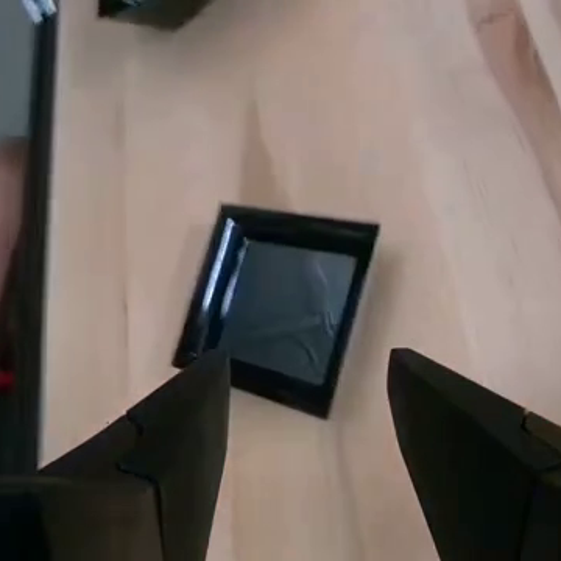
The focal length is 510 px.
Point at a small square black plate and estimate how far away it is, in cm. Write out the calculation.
Pixel: (282, 312)
Opposite edges: (249, 391), (300, 214)
Span in pixels = √((300 - 249)² + (391 - 214)²) = 184 px
Actual span ≈ 6.3 cm
Distance from the camera = focal length · actual span / span in pixels = 510 · 6.3 / 184 = 17.5 cm
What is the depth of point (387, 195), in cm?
17.8
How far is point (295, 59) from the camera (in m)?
0.214
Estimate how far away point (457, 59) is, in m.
0.179
